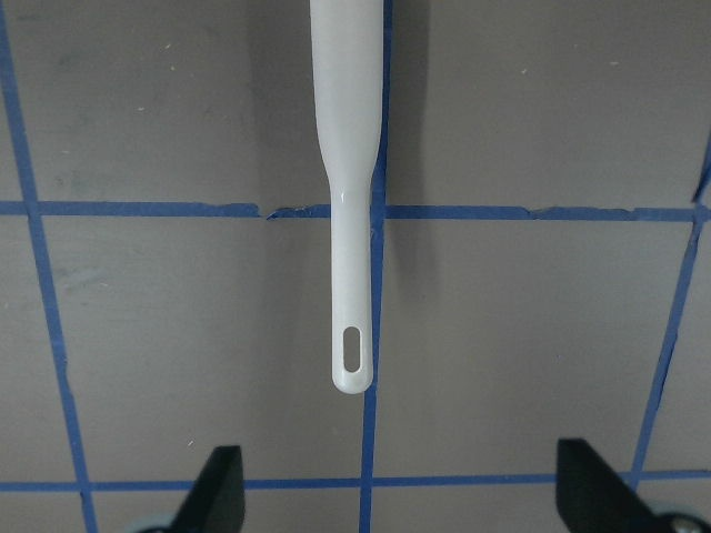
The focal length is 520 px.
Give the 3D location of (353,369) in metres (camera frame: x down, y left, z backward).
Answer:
(0.061, 0.002, -0.310)

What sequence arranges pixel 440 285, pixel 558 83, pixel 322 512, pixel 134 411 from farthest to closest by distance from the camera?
pixel 322 512
pixel 134 411
pixel 440 285
pixel 558 83

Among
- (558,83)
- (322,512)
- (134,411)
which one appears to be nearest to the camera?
(558,83)

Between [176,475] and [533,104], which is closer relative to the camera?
[533,104]

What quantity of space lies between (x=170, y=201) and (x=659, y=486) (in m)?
0.48

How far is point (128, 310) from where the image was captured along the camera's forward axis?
0.38 metres

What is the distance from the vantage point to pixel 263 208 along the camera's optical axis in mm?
357

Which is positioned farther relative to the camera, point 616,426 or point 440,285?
point 616,426

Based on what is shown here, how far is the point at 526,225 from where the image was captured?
36.9cm

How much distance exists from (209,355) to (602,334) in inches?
12.03

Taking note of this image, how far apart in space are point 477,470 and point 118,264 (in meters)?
0.33

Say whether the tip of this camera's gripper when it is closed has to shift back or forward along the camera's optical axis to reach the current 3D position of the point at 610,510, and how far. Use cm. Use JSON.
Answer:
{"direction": "back", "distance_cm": 4.7}

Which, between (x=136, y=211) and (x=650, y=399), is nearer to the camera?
(x=136, y=211)

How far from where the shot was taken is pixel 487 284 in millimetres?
384

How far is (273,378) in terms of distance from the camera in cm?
40.4

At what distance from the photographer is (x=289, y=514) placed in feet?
1.48

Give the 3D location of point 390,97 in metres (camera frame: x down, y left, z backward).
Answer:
(-0.111, -0.022, -0.333)

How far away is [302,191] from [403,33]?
0.391 feet

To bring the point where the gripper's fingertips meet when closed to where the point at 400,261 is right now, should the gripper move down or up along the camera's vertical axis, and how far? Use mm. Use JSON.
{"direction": "up", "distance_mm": 63}

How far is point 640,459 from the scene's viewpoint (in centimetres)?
44.7

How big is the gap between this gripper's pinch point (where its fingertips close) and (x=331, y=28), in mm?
221

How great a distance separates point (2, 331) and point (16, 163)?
128 millimetres

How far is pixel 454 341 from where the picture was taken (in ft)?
1.31

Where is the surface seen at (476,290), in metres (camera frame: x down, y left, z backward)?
(0.017, -0.089, -0.385)

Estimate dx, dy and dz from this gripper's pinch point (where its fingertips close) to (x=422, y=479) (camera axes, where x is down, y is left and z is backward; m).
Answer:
(0.124, -0.045, -0.284)

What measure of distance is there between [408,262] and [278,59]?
16.2 centimetres

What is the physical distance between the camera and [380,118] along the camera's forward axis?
0.968 feet
